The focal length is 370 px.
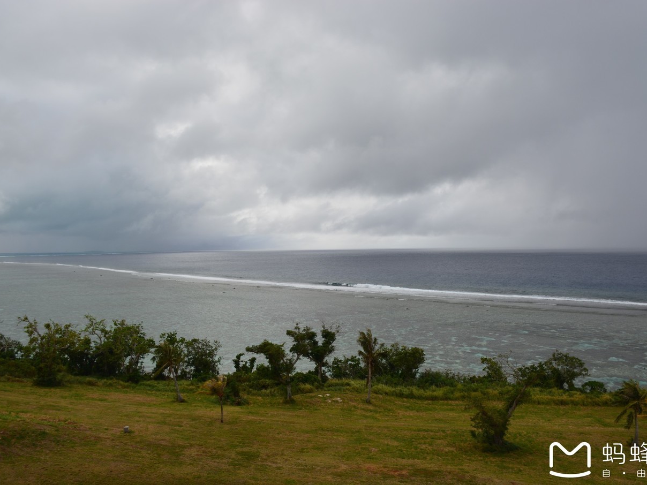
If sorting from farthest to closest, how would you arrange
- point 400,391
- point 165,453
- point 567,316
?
point 567,316
point 400,391
point 165,453

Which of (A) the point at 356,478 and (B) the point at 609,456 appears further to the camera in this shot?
(B) the point at 609,456

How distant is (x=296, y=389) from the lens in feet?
107

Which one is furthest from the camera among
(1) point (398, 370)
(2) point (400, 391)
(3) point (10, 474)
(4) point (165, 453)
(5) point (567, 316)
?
(5) point (567, 316)

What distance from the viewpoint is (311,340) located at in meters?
39.8

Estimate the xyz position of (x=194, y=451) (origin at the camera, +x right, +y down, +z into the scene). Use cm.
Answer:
(-677, 1101, 1926)

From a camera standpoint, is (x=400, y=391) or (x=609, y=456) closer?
(x=609, y=456)

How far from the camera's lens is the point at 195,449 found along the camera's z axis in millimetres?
19554

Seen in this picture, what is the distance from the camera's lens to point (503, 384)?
33.9 meters

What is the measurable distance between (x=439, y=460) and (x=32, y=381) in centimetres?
3215

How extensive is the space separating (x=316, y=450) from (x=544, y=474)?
1157 cm

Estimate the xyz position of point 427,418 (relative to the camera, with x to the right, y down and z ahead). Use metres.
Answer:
(7.59, 13.04, 27.08)

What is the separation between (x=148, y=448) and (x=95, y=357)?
24.3 m

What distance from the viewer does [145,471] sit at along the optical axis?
54.6ft

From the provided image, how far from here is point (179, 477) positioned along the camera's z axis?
16.3 m

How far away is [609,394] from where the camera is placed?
3072cm

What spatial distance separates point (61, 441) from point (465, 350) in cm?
4487

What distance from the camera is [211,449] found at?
1971 centimetres

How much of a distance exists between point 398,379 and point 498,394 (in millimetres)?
9216

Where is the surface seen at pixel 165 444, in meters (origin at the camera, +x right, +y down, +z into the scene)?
(-8.46, 10.92, 19.75)

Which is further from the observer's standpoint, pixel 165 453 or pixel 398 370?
pixel 398 370

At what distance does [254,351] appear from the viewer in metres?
35.3

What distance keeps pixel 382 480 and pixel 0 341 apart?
46.3 metres
